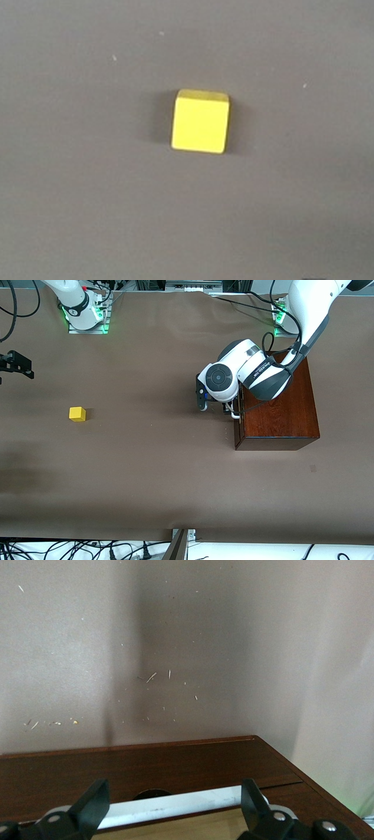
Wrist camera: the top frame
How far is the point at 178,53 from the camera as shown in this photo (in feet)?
1.813

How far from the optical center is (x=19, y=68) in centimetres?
56.5

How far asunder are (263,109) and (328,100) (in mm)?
65

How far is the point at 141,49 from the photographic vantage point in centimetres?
55.3

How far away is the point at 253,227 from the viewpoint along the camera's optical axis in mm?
597

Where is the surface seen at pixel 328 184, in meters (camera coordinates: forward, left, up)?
(0.579, -0.145, -0.045)

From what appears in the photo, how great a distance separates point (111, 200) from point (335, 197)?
234 mm

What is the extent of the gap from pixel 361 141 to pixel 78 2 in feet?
1.039

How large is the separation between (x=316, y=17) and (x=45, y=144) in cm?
30.5

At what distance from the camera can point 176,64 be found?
1.822ft

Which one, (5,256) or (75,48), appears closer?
(75,48)

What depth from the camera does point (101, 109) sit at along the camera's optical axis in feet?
1.879

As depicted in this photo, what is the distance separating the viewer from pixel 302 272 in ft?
1.990

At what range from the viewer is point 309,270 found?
60.6cm

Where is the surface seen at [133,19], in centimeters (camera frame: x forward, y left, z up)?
(54.6, 5.4, 12.1)

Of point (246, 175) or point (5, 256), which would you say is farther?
point (5, 256)

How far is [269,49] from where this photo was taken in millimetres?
546

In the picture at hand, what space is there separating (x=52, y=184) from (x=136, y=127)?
0.365 ft

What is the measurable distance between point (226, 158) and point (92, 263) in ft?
0.618

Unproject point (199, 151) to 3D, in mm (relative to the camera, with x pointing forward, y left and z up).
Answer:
(579, -13, -11)
